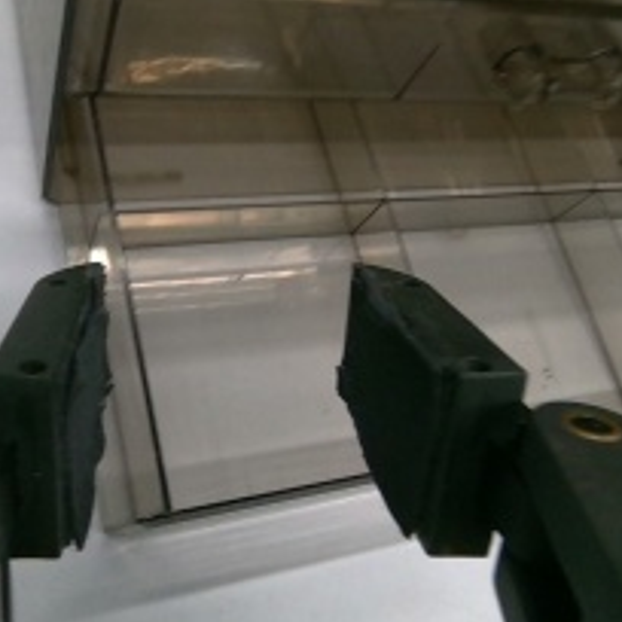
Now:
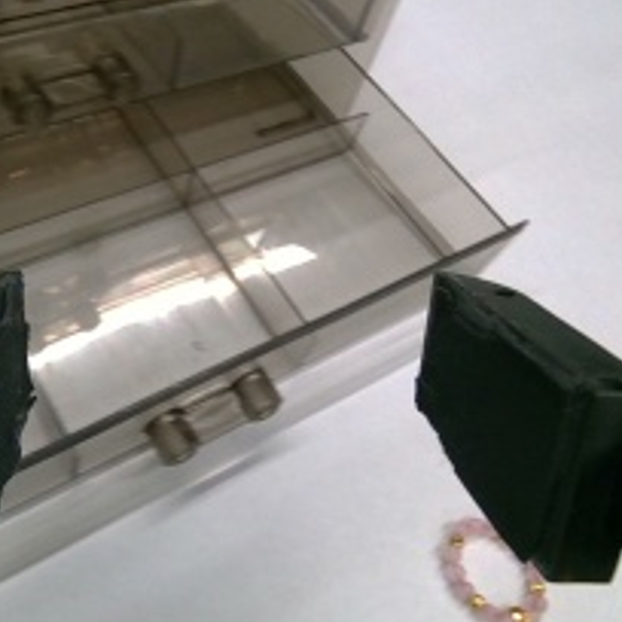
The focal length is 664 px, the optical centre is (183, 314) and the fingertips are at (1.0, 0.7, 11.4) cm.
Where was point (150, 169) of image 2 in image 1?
[519, 168]
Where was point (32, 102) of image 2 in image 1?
[535, 79]
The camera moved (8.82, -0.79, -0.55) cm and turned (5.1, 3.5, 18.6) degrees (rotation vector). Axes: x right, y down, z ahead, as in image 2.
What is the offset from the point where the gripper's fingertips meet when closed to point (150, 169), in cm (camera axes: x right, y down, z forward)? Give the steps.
Same point in image 1: (519, 168)
Lens distortion: small
With the camera's turn undone = (519, 168) rotated by (-5.1, -3.5, -18.6) degrees = (412, 143)
Disparity in x = 412 - 150 = 262 px
Pixels from centre = 412 - 183 = 229 px
Depth = (focal length × move right - pixels from centre × move ahead) / disparity = (664 × 8.82 - 229 × (-0.55)) / 262 = (5856.48 - (-125.95)) / 262 = 5982.43 / 262 = 22.8 cm
Right of the camera = (x - centre x) × depth / focal length = (150 - 183) × 22.8 / 664 = -1.1 cm
Down from the camera = (y - centre y) × depth / focal length = (169 - 314) × 22.8 / 664 = -5.0 cm
Offset = (right, down, depth) - fingertips = (-1.1, -5.0, 22.8) - (1.0, 0.7, 11.4) = (-2.1, -5.7, 11.4) cm
Between the fingers? no
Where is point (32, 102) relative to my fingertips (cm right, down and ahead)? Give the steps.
Same point in image 1: (535, 79)
Lens distortion: small
With the camera's turn undone = (535, 79) rotated by (-5.1, -3.5, -18.6) degrees = (397, 61)
Disparity in x = 397 - 32 = 365 px
Pixels from centre = 397 - 183 = 214 px
Depth = (focal length × move right - pixels from centre × move ahead) / disparity = (664 × 8.82 - 214 × (-0.55)) / 365 = (5856.48 - (-117.7)) / 365 = 5974.18 / 365 = 16.4 cm
Right of the camera = (x - centre x) × depth / focal length = (32 - 183) × 16.4 / 664 = -3.7 cm
Down from the camera = (y - centre y) × depth / focal length = (102 - 314) × 16.4 / 664 = -5.2 cm
Offset = (right, down, depth) - fingertips = (-3.7, -5.2, 16.4) - (1.0, 0.7, 11.4) = (-4.7, -5.9, 5.0) cm
Between the fingers? no
